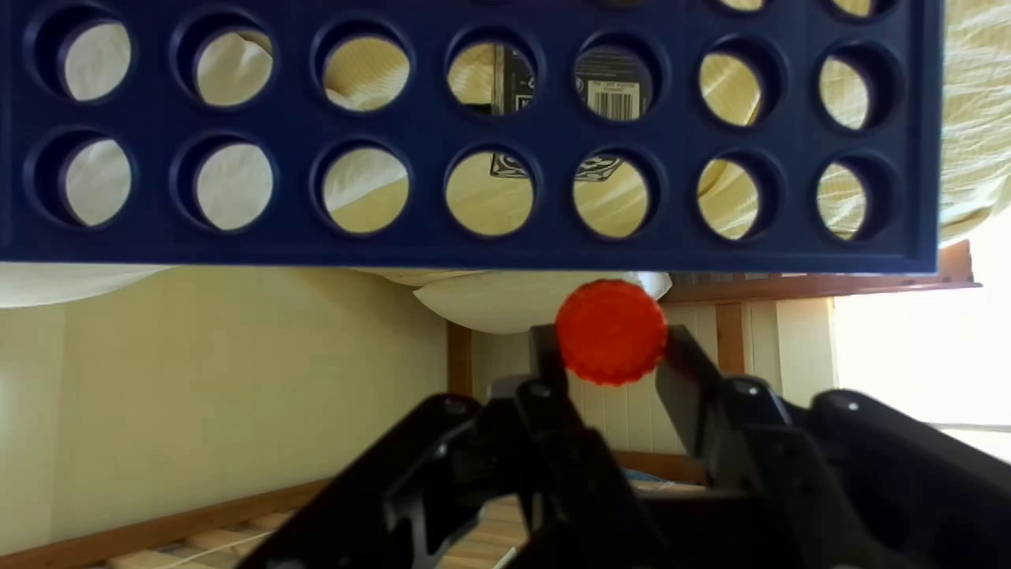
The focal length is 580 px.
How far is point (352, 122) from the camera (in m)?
0.163
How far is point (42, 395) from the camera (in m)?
1.154
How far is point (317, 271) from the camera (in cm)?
175.3
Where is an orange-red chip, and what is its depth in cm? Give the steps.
Position in the image: (609, 322)
Edge pixels: (599, 280), (624, 382)
Span in pixels = sqrt((624 - 599)**2 + (382 - 280)**2) = 105 px
Real span ~ 2.9 cm
Depth = focal length * real span / span in pixels = 580 * 2.9 / 105 = 16.0 cm
